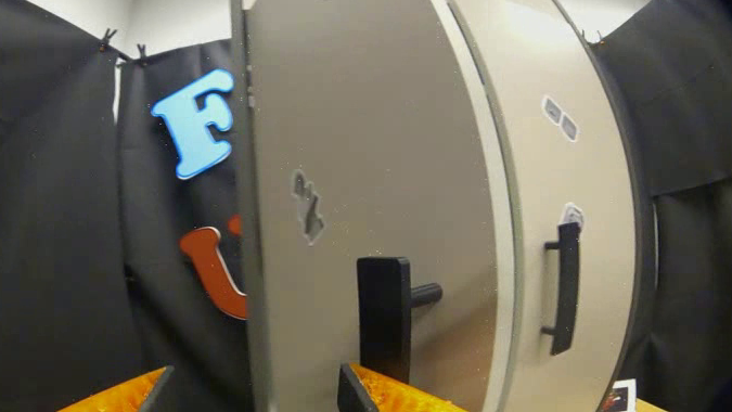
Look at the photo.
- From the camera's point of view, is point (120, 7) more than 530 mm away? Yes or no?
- Yes
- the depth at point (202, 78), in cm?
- Depth: 85 cm.
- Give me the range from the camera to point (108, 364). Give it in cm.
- About 60 cm.
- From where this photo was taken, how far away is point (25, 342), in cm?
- 39 cm or so.
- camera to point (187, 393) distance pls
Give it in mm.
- About 796 mm from the camera.
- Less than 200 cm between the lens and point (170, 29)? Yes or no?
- Yes
